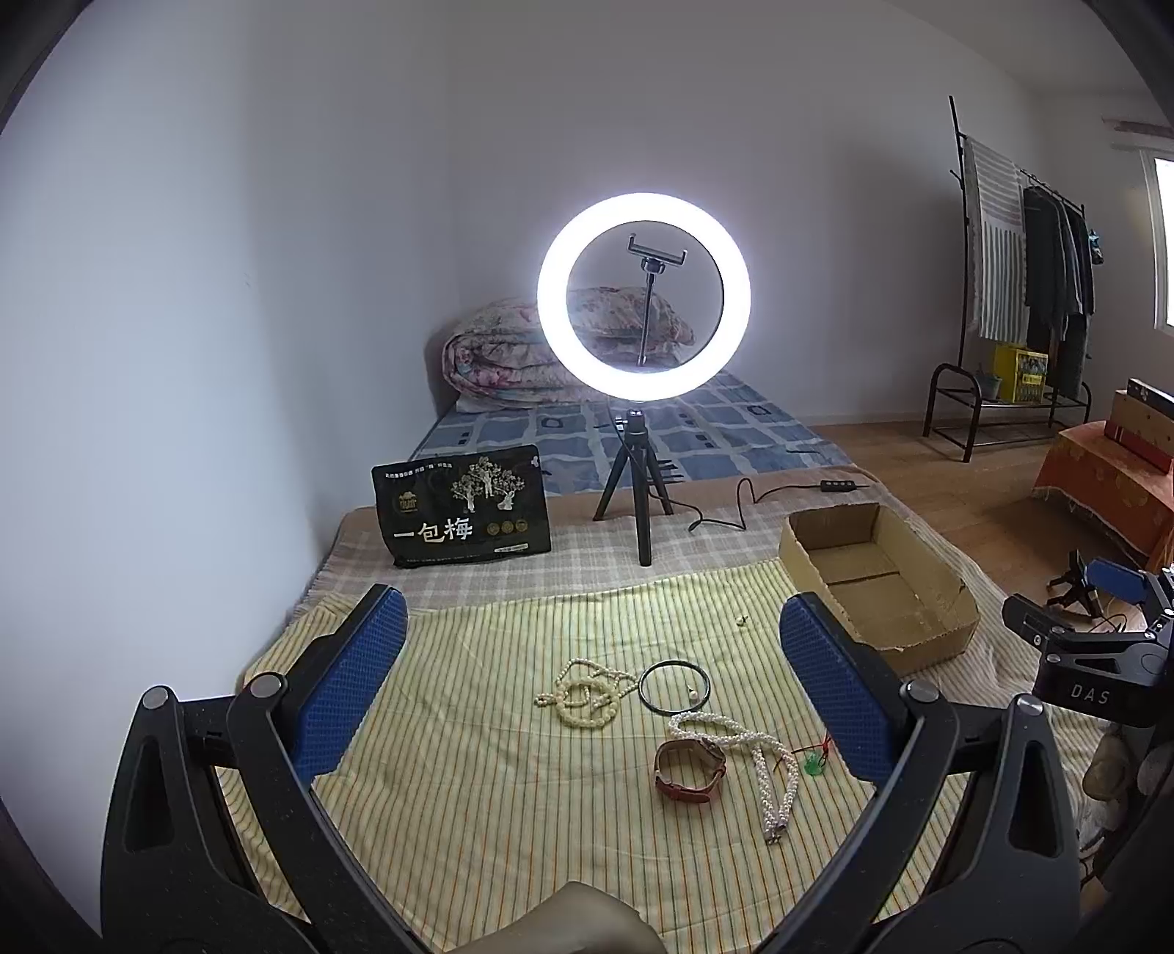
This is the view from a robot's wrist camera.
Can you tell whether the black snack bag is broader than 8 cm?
Yep
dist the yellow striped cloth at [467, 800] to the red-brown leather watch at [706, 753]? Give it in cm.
They're about 20.2 cm apart.
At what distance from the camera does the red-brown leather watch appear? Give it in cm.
Looks like 30.9 cm.
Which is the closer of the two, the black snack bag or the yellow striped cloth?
The yellow striped cloth.
